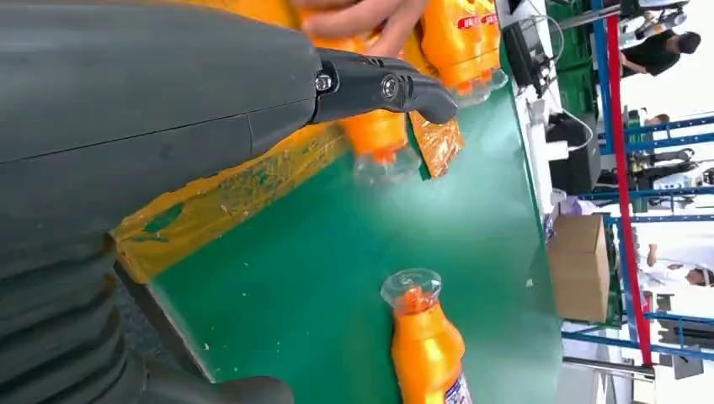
For this image, determine the depth of the lone bottle at pixel x=428, y=350.
1) 28.0 inches
2) 13.7 inches
3) 6.7 inches

2) 13.7 inches

Give me the direct distance from the lone bottle at pixel x=428, y=350 to the surface at x=568, y=171.
1) 61.6 inches
2) 28.0 inches
3) 135.4 inches

2) 28.0 inches

The surface at x=279, y=351 nearer to the lens than the surface at x=568, y=171?
1) Yes
2) No

1) Yes

How far is the surface at x=578, y=295 to the surface at x=279, y=351?
1) 30.6 inches
2) 132.4 inches
3) 63.6 inches
4) 14.7 inches

1) 30.6 inches

